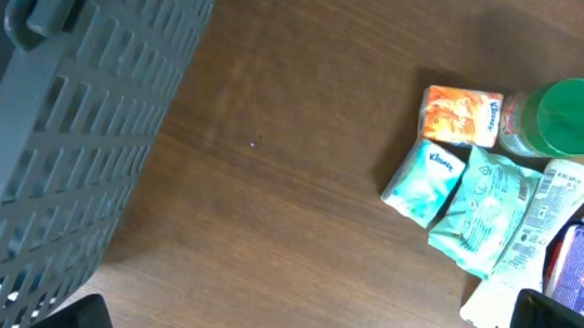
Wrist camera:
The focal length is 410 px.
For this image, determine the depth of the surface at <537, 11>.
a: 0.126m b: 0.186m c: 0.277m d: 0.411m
d

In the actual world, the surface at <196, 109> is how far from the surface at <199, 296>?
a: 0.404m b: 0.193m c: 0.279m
b

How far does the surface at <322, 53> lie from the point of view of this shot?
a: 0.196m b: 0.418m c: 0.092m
b

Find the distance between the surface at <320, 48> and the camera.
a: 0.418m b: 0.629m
a

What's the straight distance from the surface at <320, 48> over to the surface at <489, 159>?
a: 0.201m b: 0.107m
a

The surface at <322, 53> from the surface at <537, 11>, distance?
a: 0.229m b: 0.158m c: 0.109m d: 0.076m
a

